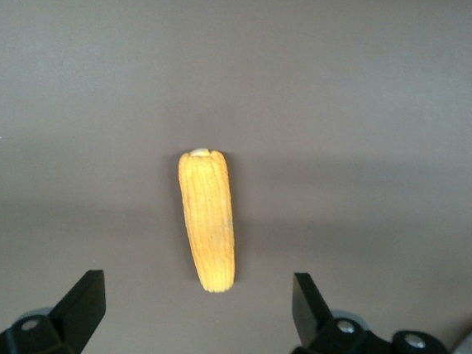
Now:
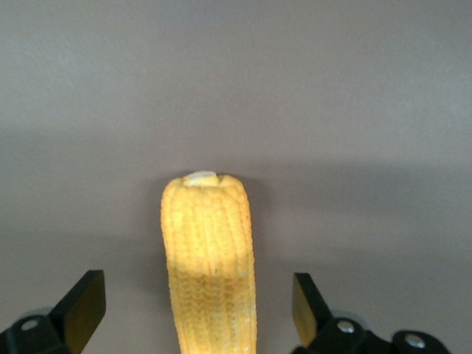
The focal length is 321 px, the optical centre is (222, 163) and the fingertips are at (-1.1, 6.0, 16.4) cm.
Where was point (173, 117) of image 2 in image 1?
[182, 118]
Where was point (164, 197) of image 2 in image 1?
[180, 162]
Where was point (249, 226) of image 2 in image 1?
[227, 178]
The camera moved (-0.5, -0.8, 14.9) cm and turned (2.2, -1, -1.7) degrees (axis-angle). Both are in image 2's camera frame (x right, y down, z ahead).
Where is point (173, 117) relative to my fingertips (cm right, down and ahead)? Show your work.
Same point in image 1: (182, 118)
Lens distortion: small
Corrected for the turn = (182, 118) rotated by (-2.2, 1, 1.7) degrees = (189, 130)
Parallax in x = 189 - 173 = 16 px
Pixels from centre = 189 - 222 = -33 px
Depth = (focal length · move right - pixels from centre · move ahead) / parallax = (321 · (-0.5) - (-33) · 14.9) / 16 = (-160.5 - (-491.7)) / 16 = 331.2 / 16 = 20.7 cm
Right of the camera = (x - centre x) · depth / focal length = (173 - 222) · 20.7 / 321 = -3.2 cm
Down from the camera = (y - centre y) · depth / focal length = (117 - 163) · 20.7 / 321 = -3.0 cm
Offset = (right, down, depth) - fingertips = (-3.2, -3.0, 20.7) - (-1.1, 6.0, 16.4) = (-2.1, -9.0, 4.3) cm
Between the fingers? no
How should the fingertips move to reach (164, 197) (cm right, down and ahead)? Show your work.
Same point in image 1: (180, 162)
Lens distortion: small
Corrected for the turn = (180, 162) rotated by (-2.2, 1, 1.7) degrees = (186, 173)
Parallax in y = 173 - 197 = -24 px
Pixels from centre = 173 - 163 = 10 px
Depth = (focal length · move down - pixels from centre · move ahead) / parallax = (321 · (-0.8) - 10 · 14.9) / (-24) = (-256.8 - 149) / (-24) = -405.8 / (-24) = 16.9 cm
Right of the camera = (x - centre x) · depth / focal length = (164 - 222) · 16.9 / 321 = -3.1 cm
Down from the camera = (y - centre y) · depth / focal length = (197 - 163) · 16.9 / 321 = 1.8 cm
Offset = (right, down, depth) - fingertips = (-3.1, 1.8, 16.9) - (-1.1, 6.0, 16.4) = (-2.0, -4.2, 0.5) cm
Between the fingers? no
